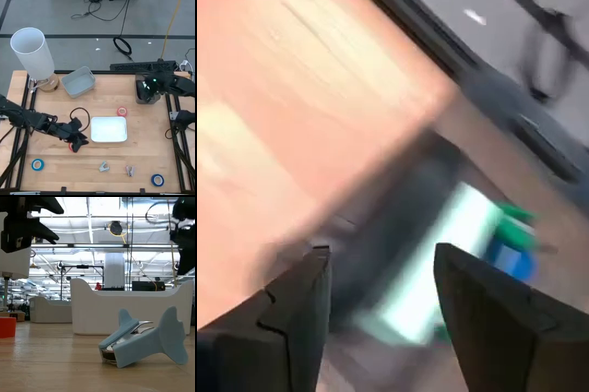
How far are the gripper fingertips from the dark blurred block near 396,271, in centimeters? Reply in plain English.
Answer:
I'd put it at 9.8 centimetres.
